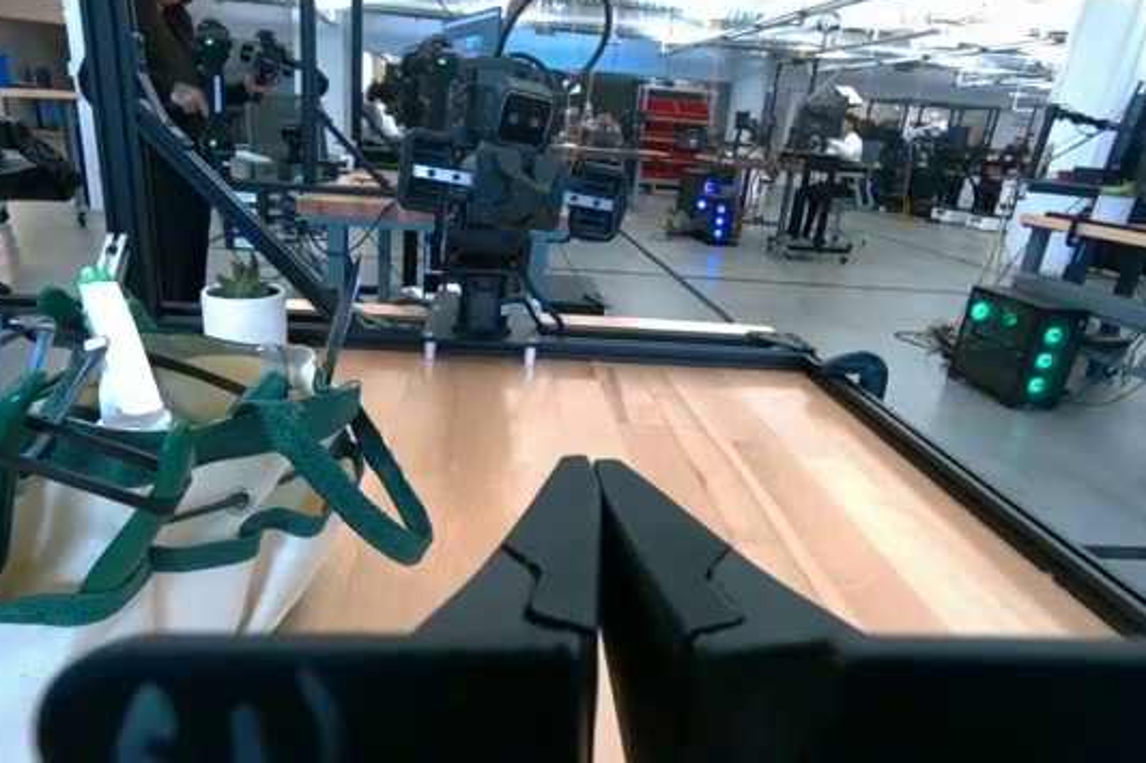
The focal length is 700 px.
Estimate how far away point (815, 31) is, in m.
4.651
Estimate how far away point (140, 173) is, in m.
0.679
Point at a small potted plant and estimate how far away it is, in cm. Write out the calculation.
Location: (241, 301)
Opposite edges: (201, 298), (284, 298)
Apparent size = 284 - 201 = 83 px
Actual size ≈ 7.2 cm
Depth = focal length × actual size / apparent size = 700 × 7.2 / 83 = 60.7 cm
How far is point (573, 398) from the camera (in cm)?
65.7
